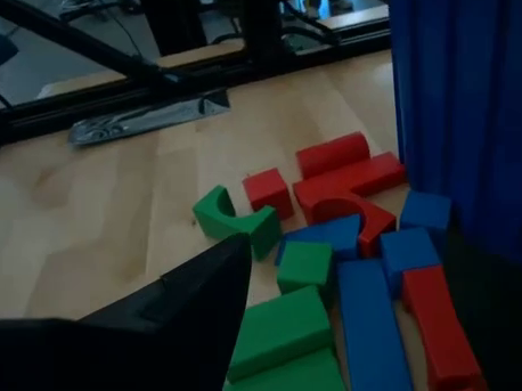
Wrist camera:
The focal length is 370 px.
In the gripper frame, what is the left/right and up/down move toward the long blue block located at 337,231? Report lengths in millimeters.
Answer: 7 mm right, then 59 mm down
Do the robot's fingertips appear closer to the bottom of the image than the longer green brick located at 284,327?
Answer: no
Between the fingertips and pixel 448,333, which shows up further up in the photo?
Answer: the fingertips
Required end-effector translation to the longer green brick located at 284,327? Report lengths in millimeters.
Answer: 25 mm left, then 82 mm down, then 61 mm forward
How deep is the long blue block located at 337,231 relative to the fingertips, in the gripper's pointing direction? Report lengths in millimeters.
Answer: 125 mm
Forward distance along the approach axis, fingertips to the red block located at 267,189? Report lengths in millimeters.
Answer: 168 mm
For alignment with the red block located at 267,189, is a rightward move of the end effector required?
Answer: no
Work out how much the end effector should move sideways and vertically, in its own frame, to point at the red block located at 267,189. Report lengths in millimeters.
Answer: 45 mm left, then 46 mm down
